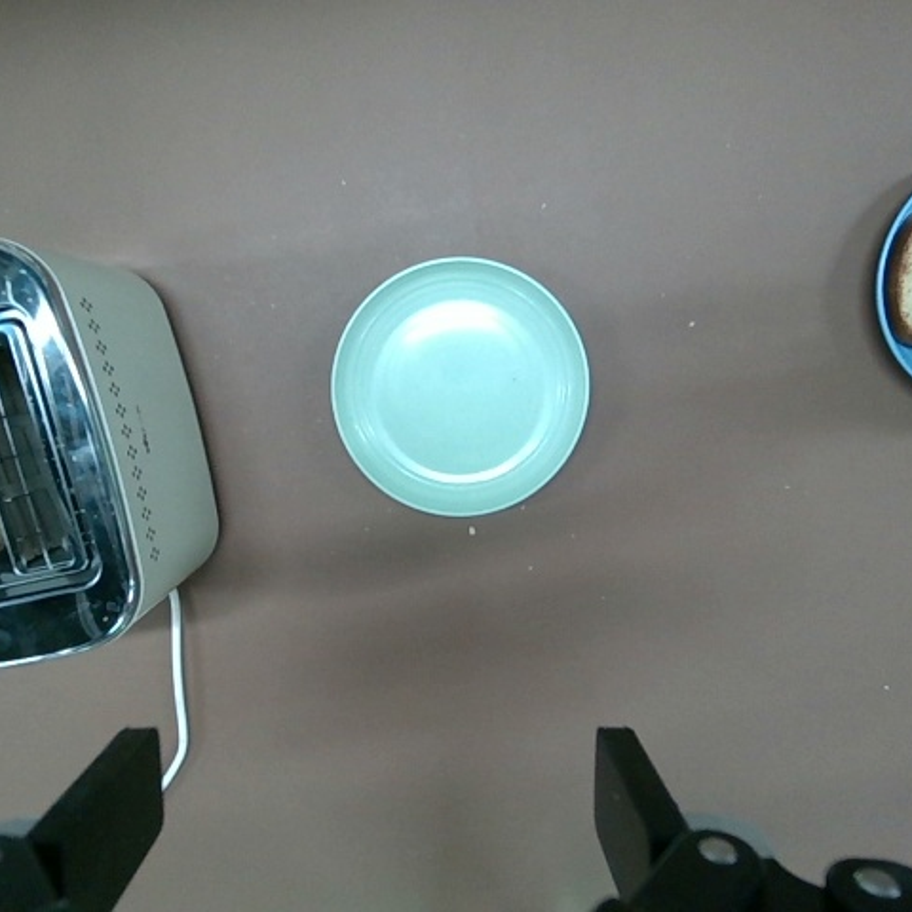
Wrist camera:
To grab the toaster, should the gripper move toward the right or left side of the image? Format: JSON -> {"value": "left"}
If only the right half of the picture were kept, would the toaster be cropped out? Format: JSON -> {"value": "yes"}
